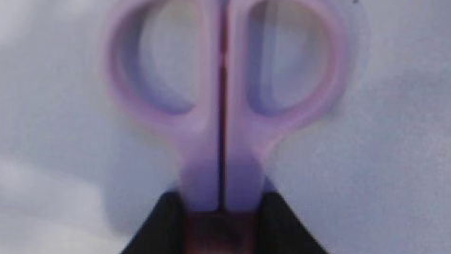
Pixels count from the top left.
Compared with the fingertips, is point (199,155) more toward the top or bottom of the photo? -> top
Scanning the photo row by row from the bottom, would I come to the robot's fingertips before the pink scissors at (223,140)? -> yes
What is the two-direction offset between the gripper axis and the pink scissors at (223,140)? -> right 1 mm, then up 23 mm
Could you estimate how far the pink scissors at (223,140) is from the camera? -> roughly 106 mm
